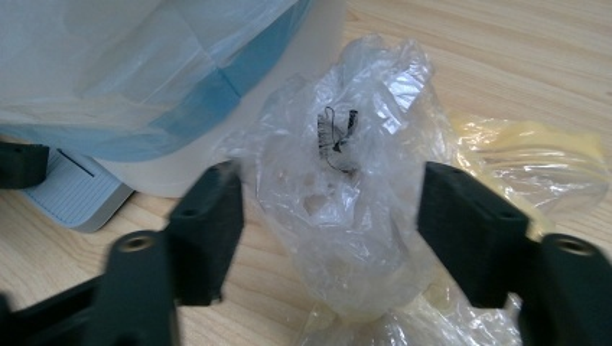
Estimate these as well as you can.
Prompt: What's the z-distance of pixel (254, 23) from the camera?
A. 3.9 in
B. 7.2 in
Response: A. 3.9 in

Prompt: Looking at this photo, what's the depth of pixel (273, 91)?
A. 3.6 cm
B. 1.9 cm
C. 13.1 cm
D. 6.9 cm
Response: C. 13.1 cm

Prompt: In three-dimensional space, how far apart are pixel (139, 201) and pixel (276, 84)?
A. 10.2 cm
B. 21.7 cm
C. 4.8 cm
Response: A. 10.2 cm

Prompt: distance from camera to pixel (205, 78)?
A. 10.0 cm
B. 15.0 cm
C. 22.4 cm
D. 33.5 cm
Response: A. 10.0 cm

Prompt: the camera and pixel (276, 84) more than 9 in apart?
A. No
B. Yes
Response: A. No

